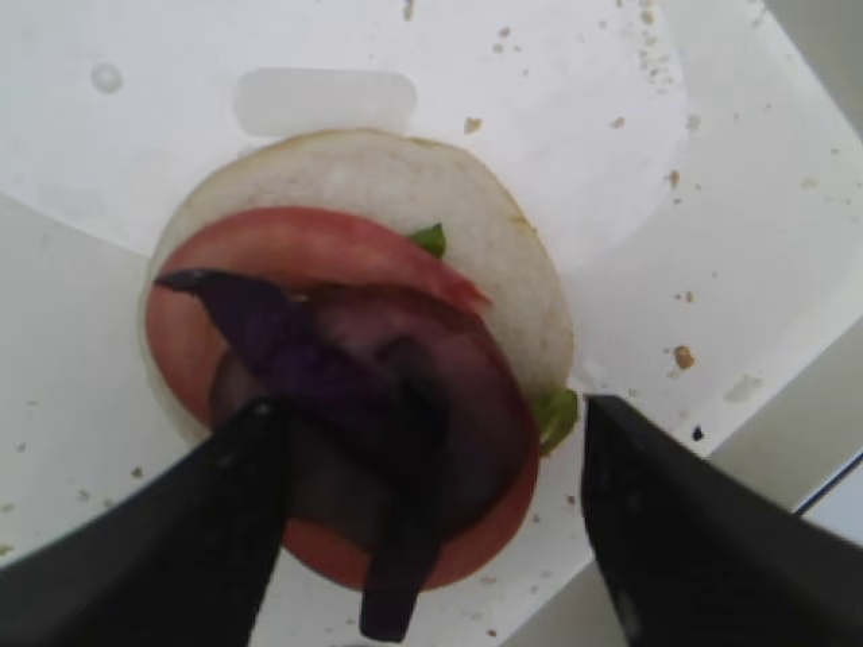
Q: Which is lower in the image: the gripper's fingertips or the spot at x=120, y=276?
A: The gripper's fingertips
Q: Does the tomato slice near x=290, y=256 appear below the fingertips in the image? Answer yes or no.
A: No
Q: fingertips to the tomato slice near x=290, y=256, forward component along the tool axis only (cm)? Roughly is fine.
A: 2
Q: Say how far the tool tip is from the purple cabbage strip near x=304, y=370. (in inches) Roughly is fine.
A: 1
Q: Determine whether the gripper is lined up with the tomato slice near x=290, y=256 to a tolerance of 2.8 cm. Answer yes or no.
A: No
